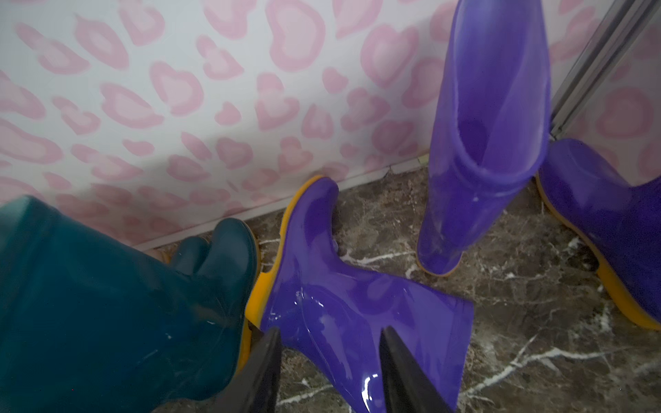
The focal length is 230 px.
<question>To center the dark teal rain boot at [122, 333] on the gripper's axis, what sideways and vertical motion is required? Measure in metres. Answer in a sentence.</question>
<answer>The sideways and vertical offset from the gripper's axis to the dark teal rain boot at [122, 333] is 0.175 metres left and 0.089 metres down.</answer>
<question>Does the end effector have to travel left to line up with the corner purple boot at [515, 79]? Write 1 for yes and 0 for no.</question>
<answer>0</answer>
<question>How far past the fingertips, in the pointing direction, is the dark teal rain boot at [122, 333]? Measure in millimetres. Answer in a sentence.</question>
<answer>The axial distance from the jaws to the dark teal rain boot at [122, 333] is 67 millimetres.</answer>
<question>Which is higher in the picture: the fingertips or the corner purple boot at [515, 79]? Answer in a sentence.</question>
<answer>The corner purple boot at [515, 79] is higher in the picture.</answer>
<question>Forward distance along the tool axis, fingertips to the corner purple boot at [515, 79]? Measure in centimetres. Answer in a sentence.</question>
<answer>Looking down the gripper's axis, the fingertips are behind the corner purple boot at [515, 79] by 7.0 centimetres.</answer>
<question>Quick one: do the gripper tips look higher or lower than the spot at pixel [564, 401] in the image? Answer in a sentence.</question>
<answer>In the image, the gripper tips appear higher than the spot at pixel [564, 401].</answer>
